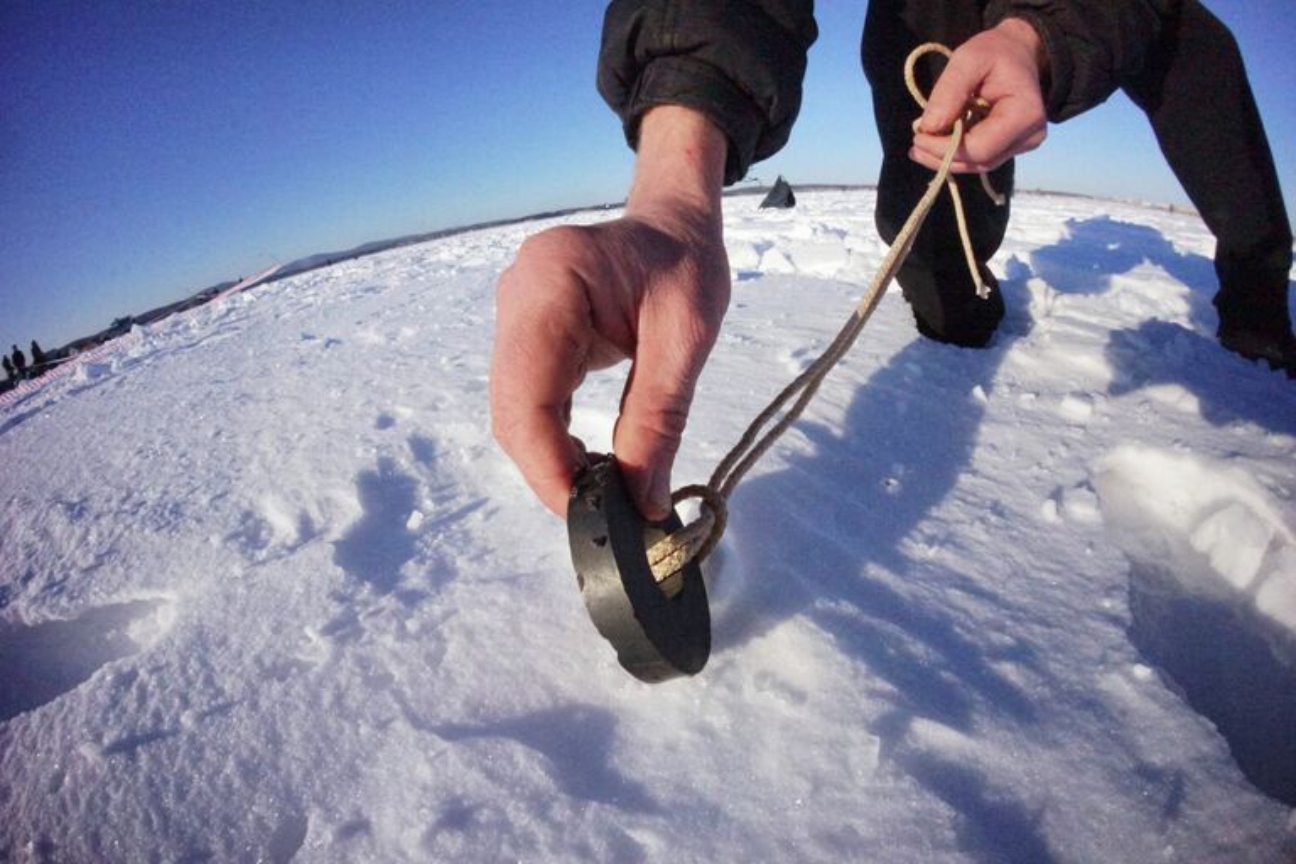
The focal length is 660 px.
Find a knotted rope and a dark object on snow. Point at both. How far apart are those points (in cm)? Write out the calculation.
Knotted rope: pixel (826, 361), depth ≈ 32.2 cm
Dark object on snow: pixel (631, 581), depth ≈ 25.1 cm
Offset in the image plane ≈ 13.0 cm
Depth offset = 32.2 − 25.1 = 7.1 cm
Distance = √(offset in the image plane² + depth offset²) = √(13.0² + 7.1²) = 14.8 cm
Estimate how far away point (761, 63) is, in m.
0.33
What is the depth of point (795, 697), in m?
0.27
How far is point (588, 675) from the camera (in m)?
0.29
